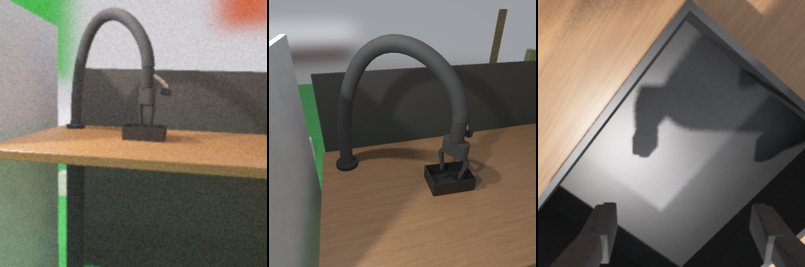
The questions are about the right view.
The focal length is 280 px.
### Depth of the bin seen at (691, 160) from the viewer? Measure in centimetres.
18.3

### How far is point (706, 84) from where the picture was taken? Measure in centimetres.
16.8

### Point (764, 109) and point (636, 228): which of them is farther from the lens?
point (636, 228)

